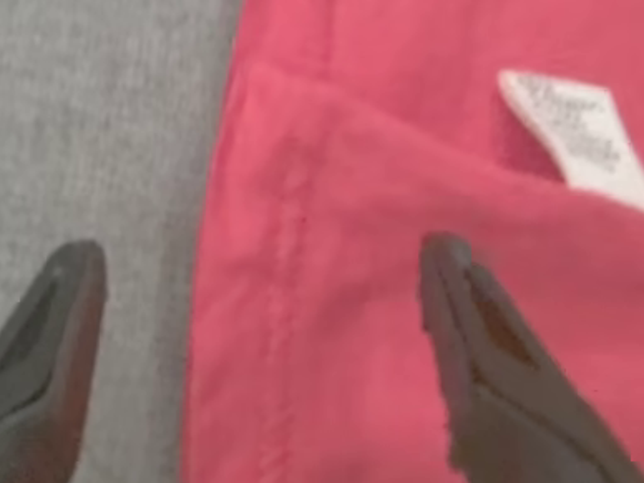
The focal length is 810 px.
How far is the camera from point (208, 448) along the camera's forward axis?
4.69 inches

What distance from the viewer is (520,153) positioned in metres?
0.151

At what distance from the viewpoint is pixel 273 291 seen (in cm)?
12.4

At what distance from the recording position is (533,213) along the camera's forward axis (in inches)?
5.50

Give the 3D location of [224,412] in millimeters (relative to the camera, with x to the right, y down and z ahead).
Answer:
(-14, 25, 120)

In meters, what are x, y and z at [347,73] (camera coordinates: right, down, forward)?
(0.004, -0.029, 0.140)

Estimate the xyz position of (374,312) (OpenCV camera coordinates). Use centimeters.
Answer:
(0.8, 1.1, 13.2)

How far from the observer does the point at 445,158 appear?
0.135 meters

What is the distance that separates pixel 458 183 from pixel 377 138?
1.6cm

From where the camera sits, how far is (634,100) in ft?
0.537

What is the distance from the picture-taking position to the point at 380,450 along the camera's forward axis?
0.131 m

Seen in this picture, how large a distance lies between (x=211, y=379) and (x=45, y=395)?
1.59 inches

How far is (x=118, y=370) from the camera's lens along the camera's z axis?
0.420ft

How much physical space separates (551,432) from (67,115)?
92 millimetres

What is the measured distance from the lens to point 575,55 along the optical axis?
16.1 cm
